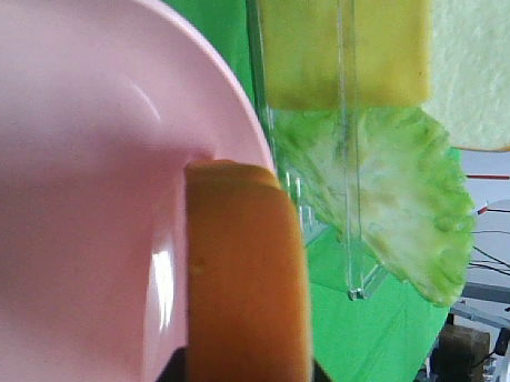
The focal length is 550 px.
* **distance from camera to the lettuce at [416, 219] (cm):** 22
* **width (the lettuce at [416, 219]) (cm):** 6
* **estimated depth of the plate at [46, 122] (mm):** 150
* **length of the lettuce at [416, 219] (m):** 0.09
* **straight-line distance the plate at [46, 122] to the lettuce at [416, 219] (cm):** 15
